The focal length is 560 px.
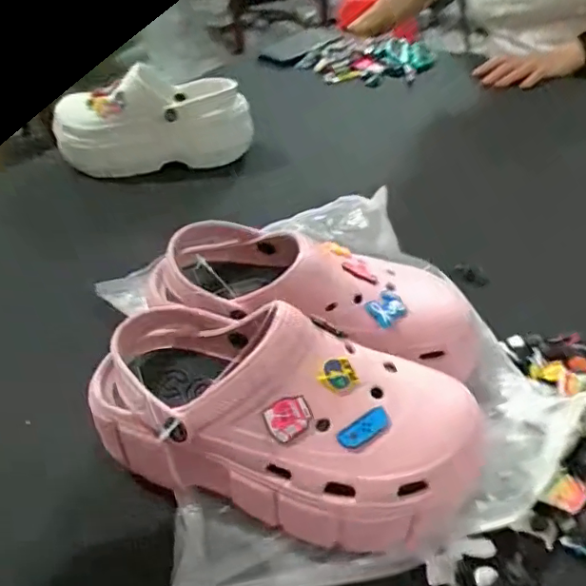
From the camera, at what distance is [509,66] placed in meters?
0.90

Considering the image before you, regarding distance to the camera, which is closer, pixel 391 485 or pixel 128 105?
pixel 391 485

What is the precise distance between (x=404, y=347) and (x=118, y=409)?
0.652 feet

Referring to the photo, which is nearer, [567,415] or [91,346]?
[567,415]

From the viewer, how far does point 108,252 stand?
2.777ft

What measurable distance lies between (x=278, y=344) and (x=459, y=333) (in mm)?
140

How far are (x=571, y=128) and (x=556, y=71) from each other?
0.700ft

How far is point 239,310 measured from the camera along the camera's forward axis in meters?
0.41

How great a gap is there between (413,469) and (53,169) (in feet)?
2.14

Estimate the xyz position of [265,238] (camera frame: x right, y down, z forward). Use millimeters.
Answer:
(-23, -46, 469)

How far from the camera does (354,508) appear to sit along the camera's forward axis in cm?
31.8

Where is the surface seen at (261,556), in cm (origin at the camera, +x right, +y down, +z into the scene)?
(-2.0, 16.6, 35.4)

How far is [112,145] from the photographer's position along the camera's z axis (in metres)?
0.71

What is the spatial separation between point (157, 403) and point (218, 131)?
485 mm

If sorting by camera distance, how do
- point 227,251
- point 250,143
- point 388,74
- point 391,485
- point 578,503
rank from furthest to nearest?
1. point 388,74
2. point 250,143
3. point 227,251
4. point 578,503
5. point 391,485

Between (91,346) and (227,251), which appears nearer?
(227,251)

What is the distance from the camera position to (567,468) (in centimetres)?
37.5

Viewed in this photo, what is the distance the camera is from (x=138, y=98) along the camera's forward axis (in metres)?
0.70

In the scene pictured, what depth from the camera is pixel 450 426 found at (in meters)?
0.32

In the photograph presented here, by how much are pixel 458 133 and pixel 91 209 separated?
535mm

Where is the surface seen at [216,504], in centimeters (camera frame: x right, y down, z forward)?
(-5.2, 14.3, 38.0)

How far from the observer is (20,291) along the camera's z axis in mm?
558

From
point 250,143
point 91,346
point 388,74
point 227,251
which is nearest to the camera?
point 227,251
